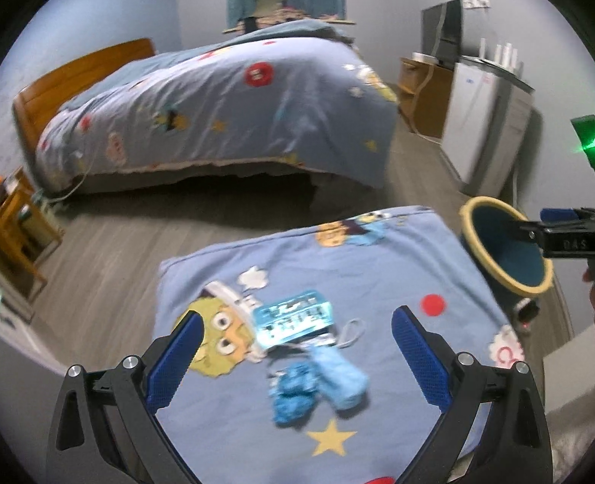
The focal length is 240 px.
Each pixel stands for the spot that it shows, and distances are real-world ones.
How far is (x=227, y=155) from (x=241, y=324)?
19.68 inches

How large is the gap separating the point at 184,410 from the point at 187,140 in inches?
27.16

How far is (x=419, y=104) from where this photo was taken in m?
1.13

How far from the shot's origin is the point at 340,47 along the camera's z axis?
1.643 feet

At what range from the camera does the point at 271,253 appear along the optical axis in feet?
1.21

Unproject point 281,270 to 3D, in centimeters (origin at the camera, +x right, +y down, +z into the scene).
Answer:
(-2.5, 4.3, 35.4)

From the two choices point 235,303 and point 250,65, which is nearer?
point 235,303

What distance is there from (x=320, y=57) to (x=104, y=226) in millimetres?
1082

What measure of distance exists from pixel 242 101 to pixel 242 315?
0.53 meters

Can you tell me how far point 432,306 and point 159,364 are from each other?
1.109 feet

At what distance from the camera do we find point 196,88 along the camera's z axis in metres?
0.52

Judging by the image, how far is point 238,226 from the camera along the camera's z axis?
29.59 inches

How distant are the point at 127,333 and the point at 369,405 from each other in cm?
64.0

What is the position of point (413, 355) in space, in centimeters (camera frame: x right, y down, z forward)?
(4.9, 4.8, 8.3)

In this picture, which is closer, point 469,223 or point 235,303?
point 235,303

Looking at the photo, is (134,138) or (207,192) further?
(207,192)

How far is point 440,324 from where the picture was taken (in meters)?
0.27

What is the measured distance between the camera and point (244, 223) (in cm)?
76.2

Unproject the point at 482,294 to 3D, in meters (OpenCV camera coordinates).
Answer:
(0.296, 0.083, 0.282)

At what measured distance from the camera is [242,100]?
52.7cm

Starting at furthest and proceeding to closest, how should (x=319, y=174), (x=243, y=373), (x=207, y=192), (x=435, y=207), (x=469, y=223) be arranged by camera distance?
1. (x=207, y=192)
2. (x=435, y=207)
3. (x=319, y=174)
4. (x=469, y=223)
5. (x=243, y=373)

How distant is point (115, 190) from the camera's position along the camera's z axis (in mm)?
899

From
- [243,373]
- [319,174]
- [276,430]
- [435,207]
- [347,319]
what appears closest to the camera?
[276,430]
